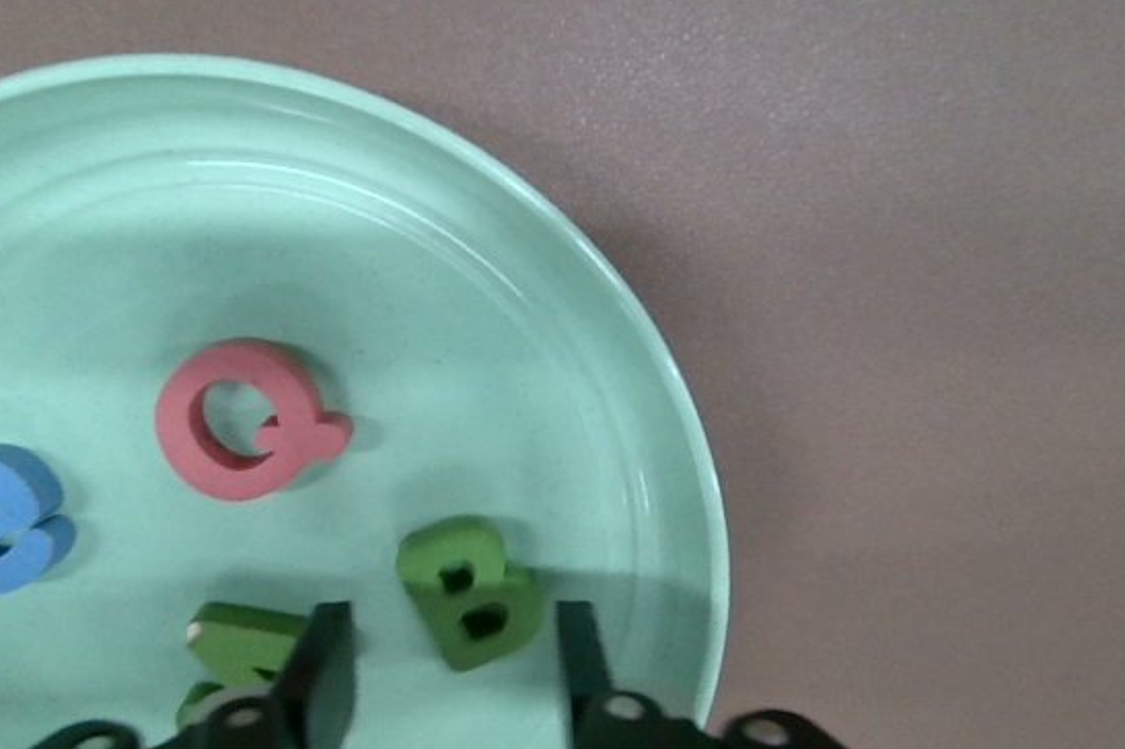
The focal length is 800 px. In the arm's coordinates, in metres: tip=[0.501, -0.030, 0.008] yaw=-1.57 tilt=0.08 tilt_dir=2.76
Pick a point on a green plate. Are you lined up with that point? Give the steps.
Green plate: pixel (77, 225)
Where the gripper would land: (452, 640)
Error right in the picture ≈ -0.073 m
Error up in the picture ≈ 0.086 m
Picture right, in the arm's axes = (cos(yaw), sin(yaw)) = (cos(-1.57), sin(-1.57)) = (0.001, -1.000)
Picture up, in the arm's axes = (-sin(yaw), cos(yaw)) = (1.000, 0.001)
Move = error right * picture right + error up * picture up = -0.073 * (0.001, -1.000) + 0.086 * (1.000, 0.001) = (0.086, 0.073) m
Goal = tip + move = (0.501, -0.030) + (0.086, 0.073) = (0.587, 0.043) m
Length of the move = sqrt(0.086^2 + 0.073^2) = 0.113 m
Lined up (within 0.02 m)? 0.113 >= 0.02, so no
